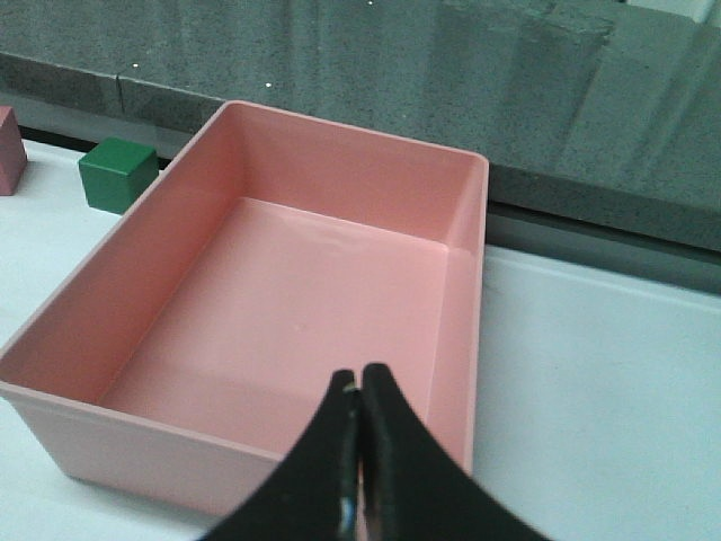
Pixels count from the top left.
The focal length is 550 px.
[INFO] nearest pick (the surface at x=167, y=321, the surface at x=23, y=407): The surface at x=23, y=407.
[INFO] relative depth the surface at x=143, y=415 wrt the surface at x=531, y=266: -0.171 m.
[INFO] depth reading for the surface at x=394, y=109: 0.538 m.
